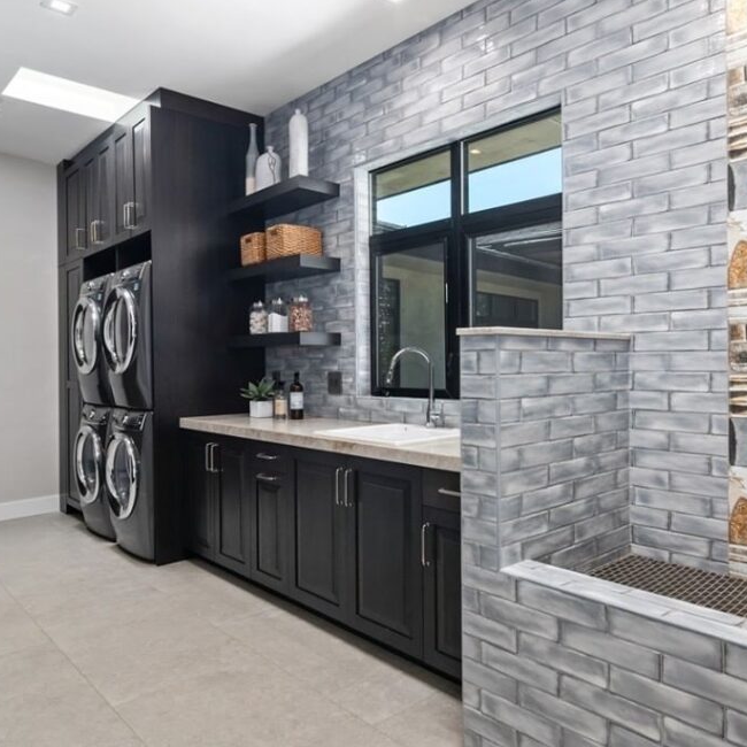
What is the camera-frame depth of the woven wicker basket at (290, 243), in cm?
368.7
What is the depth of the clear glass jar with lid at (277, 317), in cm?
382.8
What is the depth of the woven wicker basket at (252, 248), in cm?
388.1
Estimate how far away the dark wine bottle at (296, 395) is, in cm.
373.0
